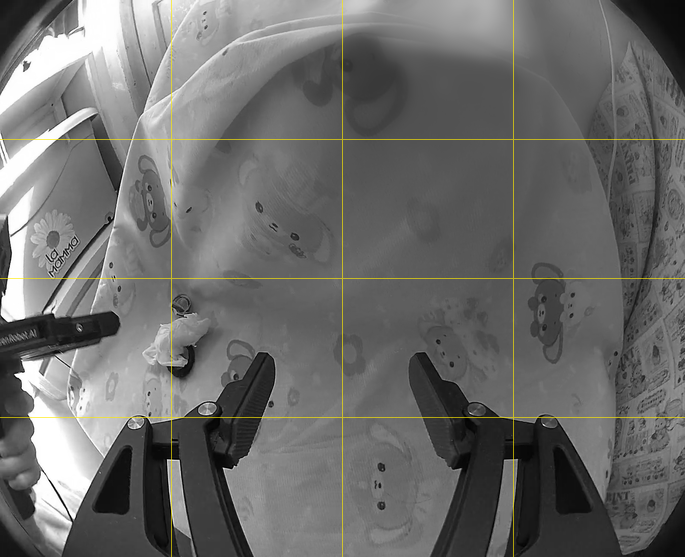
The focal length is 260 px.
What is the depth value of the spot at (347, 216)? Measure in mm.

144 millimeters

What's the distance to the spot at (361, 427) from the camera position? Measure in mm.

162 millimeters

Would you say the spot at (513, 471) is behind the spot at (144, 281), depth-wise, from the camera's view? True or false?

false

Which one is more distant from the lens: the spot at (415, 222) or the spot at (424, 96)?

the spot at (415, 222)

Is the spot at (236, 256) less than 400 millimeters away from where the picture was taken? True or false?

true

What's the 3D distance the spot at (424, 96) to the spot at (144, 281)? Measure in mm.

316 millimeters

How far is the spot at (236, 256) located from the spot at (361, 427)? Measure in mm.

152 millimeters

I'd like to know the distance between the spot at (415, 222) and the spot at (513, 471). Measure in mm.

182 millimeters

